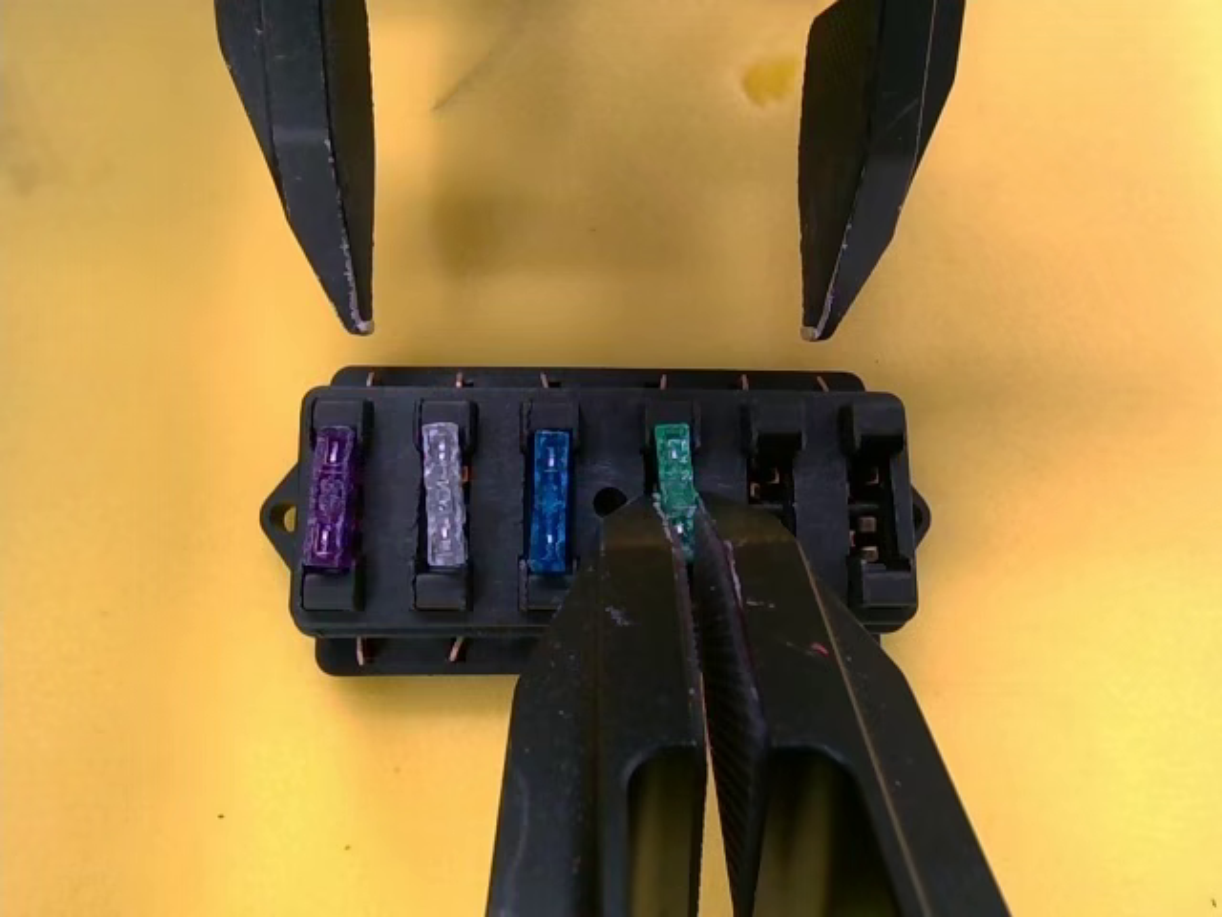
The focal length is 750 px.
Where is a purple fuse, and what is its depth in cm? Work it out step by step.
Pixel: (329, 549)
Endpoints: (327, 569), (337, 426)
Apparent size = √((337 − 327)² + (569 − 426)²) = 143 px
Actual size ≈ 2.1 cm
Depth = focal length × actual size / apparent size = 750 × 2.1 / 143 = 11.0 cm
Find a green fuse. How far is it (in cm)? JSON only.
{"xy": [676, 478], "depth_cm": 10.5}
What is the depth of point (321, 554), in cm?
10.5
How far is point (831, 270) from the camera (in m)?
0.114
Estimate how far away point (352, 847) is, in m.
0.117
